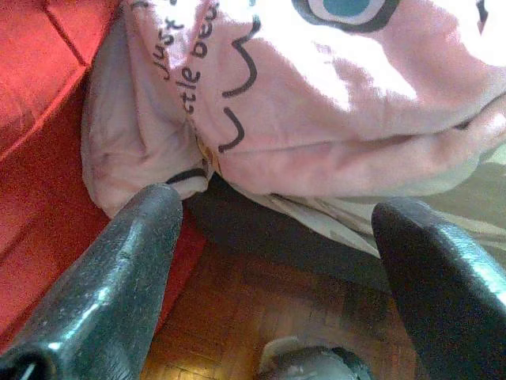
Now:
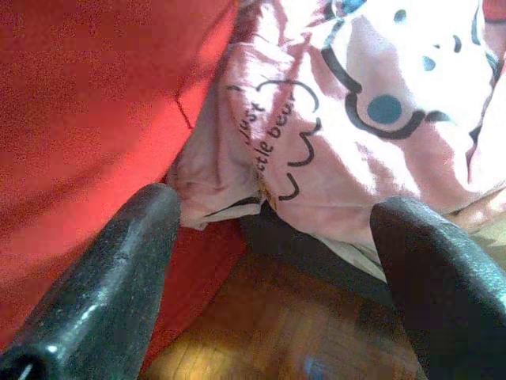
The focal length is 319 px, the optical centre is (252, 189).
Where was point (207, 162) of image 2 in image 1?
[126, 126]
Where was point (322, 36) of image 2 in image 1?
out of view
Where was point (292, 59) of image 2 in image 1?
out of view
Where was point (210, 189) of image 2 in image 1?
[134, 159]
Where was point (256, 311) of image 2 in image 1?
[226, 317]
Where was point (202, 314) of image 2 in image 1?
[162, 330]
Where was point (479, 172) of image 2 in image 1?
[501, 43]
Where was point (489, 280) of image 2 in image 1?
on the gripper
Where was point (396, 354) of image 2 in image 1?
[392, 342]
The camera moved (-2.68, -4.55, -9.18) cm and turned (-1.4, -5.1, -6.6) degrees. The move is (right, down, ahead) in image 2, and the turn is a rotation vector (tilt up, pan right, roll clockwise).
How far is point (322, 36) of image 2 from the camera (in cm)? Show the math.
Match in image 1: out of view, so can't triangulate
Depth ≈ 30.2 cm
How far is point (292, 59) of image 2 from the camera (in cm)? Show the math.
Match in image 1: out of view, so can't triangulate
Depth ≈ 31.1 cm
